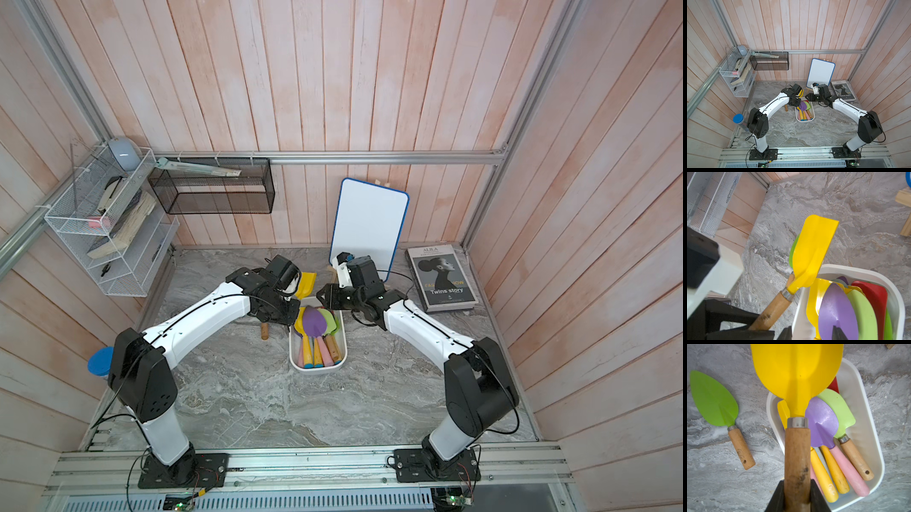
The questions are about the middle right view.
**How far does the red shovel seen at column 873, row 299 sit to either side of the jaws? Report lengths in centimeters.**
9.8 cm right

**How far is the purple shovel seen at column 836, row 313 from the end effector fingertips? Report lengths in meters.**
approx. 0.097 m

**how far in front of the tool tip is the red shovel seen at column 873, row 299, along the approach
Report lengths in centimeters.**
approx. 9.7 cm

